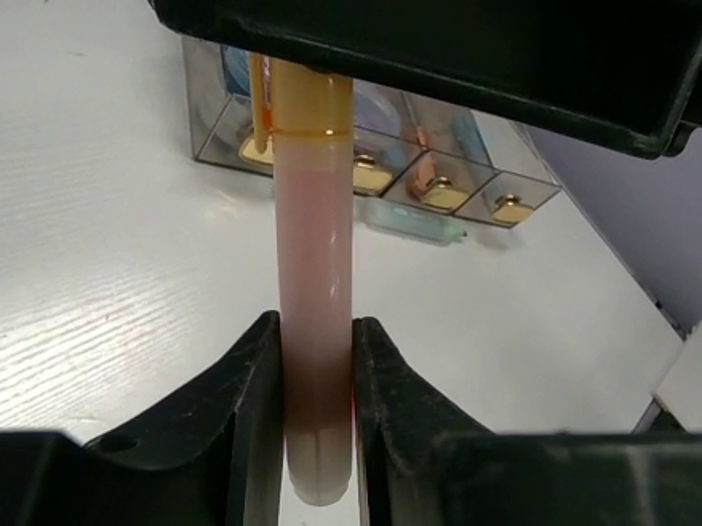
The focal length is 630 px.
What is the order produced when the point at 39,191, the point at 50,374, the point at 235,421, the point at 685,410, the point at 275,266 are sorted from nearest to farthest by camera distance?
1. the point at 235,421
2. the point at 50,374
3. the point at 39,191
4. the point at 275,266
5. the point at 685,410

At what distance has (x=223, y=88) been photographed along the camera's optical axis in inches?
15.91

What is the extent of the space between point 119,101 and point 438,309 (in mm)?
273

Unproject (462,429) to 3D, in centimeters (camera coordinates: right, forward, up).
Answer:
(1.4, 8.0, -2.1)

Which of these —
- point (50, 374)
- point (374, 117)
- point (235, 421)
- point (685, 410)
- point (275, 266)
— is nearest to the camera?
point (235, 421)

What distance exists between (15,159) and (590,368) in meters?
0.47

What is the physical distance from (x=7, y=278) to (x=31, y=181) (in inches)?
2.55

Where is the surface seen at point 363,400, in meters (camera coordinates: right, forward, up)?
(0.002, 0.095, -0.021)

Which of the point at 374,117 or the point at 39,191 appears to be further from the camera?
the point at 374,117

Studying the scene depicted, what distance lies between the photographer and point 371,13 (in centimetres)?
9.5

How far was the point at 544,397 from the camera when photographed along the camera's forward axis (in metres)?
0.50

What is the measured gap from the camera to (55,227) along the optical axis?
13.43 inches

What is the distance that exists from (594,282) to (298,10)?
60.3cm

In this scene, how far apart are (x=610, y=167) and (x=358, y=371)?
70.6 centimetres

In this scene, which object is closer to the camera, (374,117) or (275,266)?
(275,266)

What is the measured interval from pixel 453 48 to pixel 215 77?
1.145ft

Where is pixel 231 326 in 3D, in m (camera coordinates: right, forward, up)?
(-0.071, 0.371, -0.038)

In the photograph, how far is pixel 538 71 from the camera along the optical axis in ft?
0.33

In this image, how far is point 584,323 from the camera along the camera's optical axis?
58.3 cm

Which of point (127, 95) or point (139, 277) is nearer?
point (139, 277)

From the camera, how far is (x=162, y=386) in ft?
1.08

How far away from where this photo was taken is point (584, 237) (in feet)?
2.22

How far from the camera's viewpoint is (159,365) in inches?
13.10
